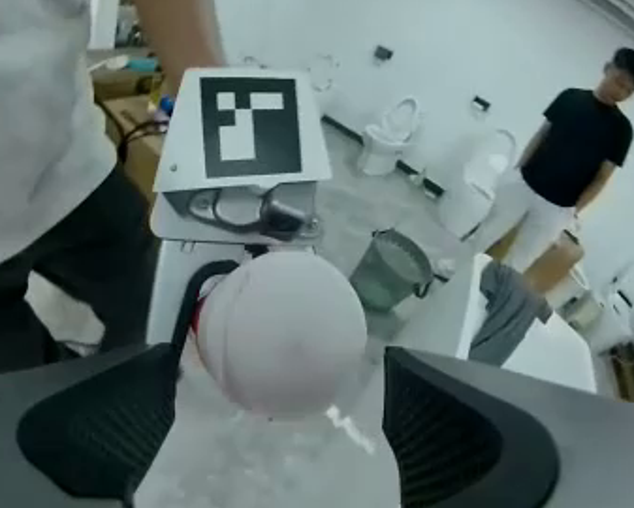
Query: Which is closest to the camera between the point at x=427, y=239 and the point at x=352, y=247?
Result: The point at x=352, y=247.
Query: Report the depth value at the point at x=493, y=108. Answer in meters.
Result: 2.34m.
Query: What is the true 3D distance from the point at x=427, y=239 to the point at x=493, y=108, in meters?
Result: 1.50m.
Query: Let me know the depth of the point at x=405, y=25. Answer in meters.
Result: 2.30m.
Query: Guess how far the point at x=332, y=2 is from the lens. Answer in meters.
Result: 2.42m.
